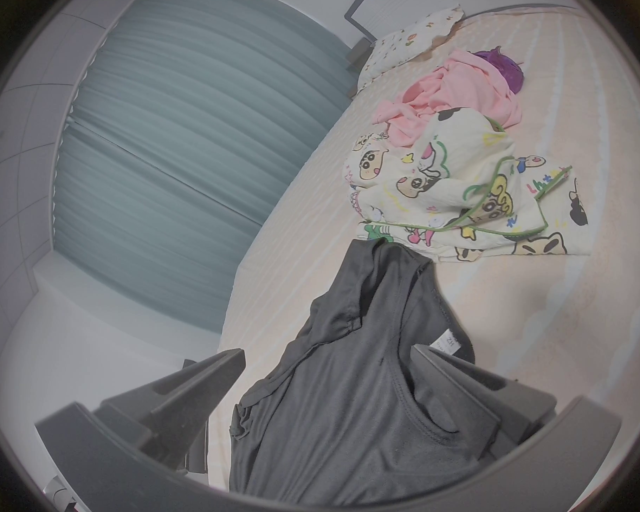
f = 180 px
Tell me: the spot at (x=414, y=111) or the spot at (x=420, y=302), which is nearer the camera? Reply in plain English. Weighing the spot at (x=414, y=111) against the spot at (x=420, y=302) for camera distance, the nearer is the spot at (x=420, y=302).
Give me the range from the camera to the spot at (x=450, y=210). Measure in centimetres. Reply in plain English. Relative to the camera, the spot at (x=450, y=210) sits at a depth of 12.9 cm.
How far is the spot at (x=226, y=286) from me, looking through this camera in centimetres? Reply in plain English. Relative to the camera, the spot at (x=226, y=286) sits at a depth of 182.3 cm.
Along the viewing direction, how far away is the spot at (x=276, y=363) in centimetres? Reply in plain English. The distance between the camera and the spot at (x=276, y=363) comes out to 32.0 cm.
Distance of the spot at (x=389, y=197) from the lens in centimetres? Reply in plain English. The estimated depth of the spot at (x=389, y=197) from the camera is 18.1 cm.
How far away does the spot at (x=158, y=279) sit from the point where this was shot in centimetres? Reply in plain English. In camera coordinates, the spot at (x=158, y=279) has a depth of 155.6 cm.
